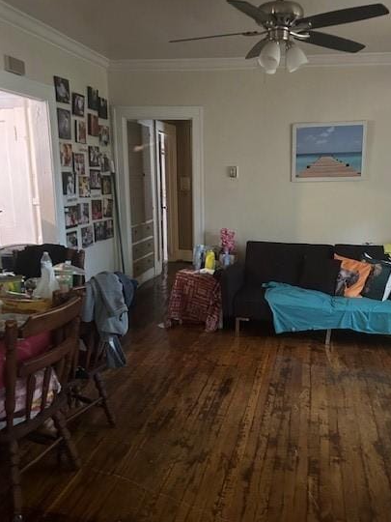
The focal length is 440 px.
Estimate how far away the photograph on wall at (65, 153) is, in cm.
397.3
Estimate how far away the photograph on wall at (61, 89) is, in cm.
387.7
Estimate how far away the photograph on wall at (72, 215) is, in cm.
414.1
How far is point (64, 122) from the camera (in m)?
3.926
